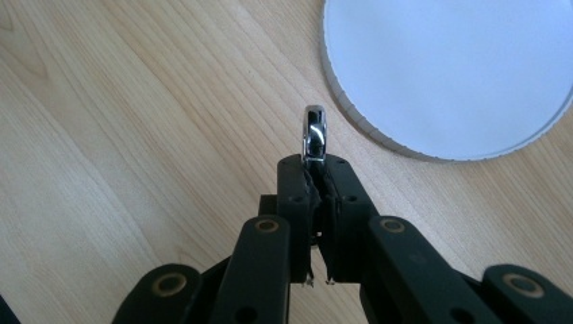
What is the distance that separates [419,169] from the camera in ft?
0.626

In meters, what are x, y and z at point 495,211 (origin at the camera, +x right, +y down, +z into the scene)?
(0.136, 0.032, 0.190)

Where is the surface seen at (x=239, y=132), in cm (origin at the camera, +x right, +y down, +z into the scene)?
(-3.0, -1.9, 19.0)

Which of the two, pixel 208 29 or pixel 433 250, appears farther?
pixel 208 29

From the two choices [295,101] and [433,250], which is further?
[295,101]

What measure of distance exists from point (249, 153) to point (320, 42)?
85 millimetres

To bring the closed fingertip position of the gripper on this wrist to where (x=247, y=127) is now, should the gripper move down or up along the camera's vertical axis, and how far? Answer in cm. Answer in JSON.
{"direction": "up", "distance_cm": 2.9}

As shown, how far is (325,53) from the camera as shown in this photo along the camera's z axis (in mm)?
186

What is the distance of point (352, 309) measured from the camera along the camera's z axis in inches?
7.19

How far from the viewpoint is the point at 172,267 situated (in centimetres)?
6.0

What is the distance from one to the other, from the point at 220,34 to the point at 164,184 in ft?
0.345

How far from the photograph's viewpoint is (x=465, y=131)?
180 mm

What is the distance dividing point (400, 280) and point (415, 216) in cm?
14.8

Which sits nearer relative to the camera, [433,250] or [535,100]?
[433,250]

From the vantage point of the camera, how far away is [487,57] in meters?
0.186

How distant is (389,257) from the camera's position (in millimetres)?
60

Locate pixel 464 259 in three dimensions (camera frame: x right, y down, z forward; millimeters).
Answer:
(114, 63, 187)

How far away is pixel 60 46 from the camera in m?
0.192

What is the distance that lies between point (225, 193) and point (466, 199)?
0.513 feet

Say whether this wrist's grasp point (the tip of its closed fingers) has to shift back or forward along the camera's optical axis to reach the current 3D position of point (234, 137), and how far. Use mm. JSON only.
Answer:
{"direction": "forward", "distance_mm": 77}

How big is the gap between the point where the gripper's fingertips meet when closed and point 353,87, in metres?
0.092

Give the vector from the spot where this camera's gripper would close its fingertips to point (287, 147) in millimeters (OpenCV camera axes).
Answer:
(-8, -15, 77)

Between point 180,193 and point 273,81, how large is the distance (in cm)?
9.4

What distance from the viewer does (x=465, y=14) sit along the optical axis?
189mm

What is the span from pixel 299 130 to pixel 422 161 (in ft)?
0.271
